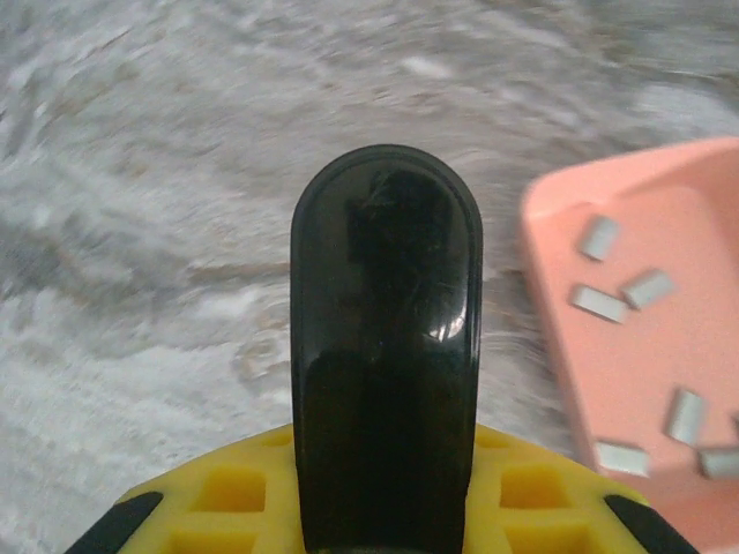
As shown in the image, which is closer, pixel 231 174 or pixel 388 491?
pixel 388 491

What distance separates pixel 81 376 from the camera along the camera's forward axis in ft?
0.84

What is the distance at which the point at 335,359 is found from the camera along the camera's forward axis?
6.2 centimetres

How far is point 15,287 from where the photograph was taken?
27.1 cm

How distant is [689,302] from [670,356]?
0.108ft

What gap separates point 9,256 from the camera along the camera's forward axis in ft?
0.91

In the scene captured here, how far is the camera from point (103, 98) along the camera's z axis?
0.30 meters

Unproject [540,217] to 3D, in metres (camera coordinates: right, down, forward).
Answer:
(0.097, -0.035, 0.266)

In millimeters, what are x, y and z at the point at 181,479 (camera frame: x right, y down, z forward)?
(-28, 29, 64)

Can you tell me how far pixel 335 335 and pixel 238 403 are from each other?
0.692 ft

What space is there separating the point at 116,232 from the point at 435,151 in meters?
0.20

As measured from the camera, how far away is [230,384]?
0.832 feet

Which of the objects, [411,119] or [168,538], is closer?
[168,538]

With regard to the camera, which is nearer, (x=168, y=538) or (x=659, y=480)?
(x=168, y=538)

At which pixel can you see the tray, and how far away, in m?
[554, 266], 0.259 m

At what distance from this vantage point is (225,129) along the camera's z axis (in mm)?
290

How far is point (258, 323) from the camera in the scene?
261 mm

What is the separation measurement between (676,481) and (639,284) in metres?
0.10
